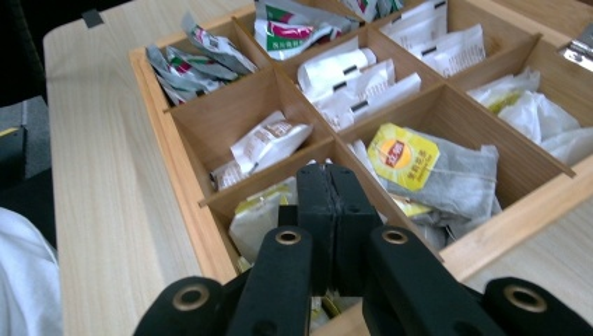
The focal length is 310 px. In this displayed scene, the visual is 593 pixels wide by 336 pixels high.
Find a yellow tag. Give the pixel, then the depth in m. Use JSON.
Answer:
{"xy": [420, 164], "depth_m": 0.150}

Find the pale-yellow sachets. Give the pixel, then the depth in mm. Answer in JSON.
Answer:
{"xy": [259, 213], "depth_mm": 141}

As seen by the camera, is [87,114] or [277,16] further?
[87,114]

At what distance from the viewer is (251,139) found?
202mm

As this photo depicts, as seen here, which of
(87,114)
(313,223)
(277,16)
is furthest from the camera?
(87,114)

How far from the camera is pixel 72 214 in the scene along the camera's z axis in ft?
0.76

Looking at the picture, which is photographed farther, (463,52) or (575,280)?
(463,52)

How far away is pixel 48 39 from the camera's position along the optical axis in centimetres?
39.3

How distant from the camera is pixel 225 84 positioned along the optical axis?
0.18 meters

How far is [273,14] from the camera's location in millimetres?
220

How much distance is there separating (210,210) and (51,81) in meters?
0.33

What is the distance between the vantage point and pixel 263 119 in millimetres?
212

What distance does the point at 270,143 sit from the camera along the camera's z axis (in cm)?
16.9

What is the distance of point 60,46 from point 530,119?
1.602 feet

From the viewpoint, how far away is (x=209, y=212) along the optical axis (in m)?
0.13

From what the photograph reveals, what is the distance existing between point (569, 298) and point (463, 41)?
0.16 metres

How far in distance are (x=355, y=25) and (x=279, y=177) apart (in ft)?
0.40

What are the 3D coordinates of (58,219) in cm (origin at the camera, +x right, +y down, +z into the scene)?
(-18.3, 4.0, 23.2)

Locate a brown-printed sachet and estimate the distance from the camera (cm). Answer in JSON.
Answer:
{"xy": [270, 143], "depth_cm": 16.9}

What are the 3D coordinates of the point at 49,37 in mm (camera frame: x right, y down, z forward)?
(-324, -172, 397)
